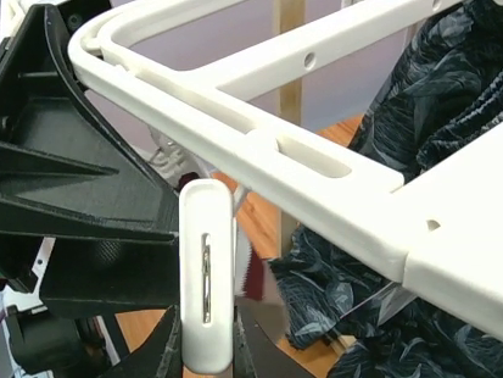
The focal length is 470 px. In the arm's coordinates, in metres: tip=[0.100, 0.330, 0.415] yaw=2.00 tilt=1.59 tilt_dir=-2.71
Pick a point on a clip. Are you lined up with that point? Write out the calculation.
Clip: pixel (205, 273)
Spot straight below the gripper: (209, 323)
Offset right in the picture ≈ 0.003 m
Offset up in the picture ≈ -0.003 m
Picture right, in the arm's axes = (cos(yaw), sin(yaw)) = (cos(2.00), sin(2.00)) = (-0.416, 0.909)
Picture up, in the arm's axes = (-sin(yaw), cos(yaw)) = (-0.909, -0.416)
Move = offset right × picture right + offset up × picture up = 0.003 × (-0.416, 0.909) + (-0.003) × (-0.909, -0.416) = (0.001, 0.004) m
Target = tip + move = (0.100, 0.330) + (0.001, 0.004) = (0.101, 0.334) m
Distance to move = √(0.001² + 0.004²) = 0.004 m
Lined up (within 0.02 m)? 0.004 < 0.02, so yes
